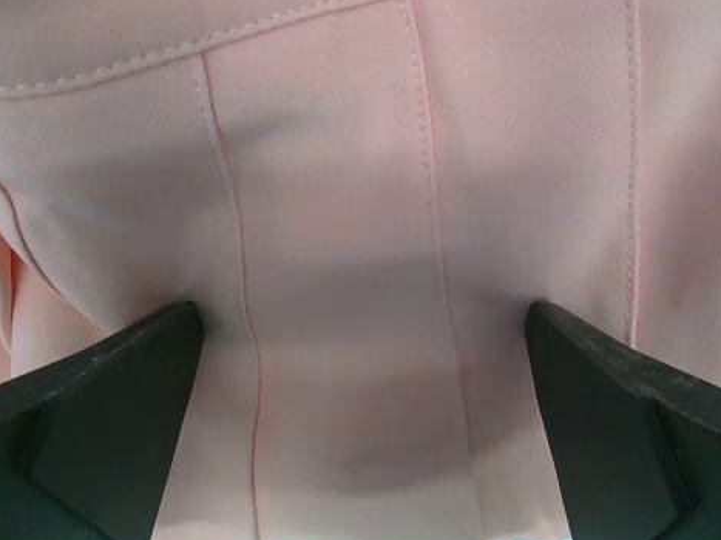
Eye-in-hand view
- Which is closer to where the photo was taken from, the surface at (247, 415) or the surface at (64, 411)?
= surface at (64, 411)
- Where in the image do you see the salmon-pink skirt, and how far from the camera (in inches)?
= (428, 147), 5.0 inches
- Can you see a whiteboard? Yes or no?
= No.
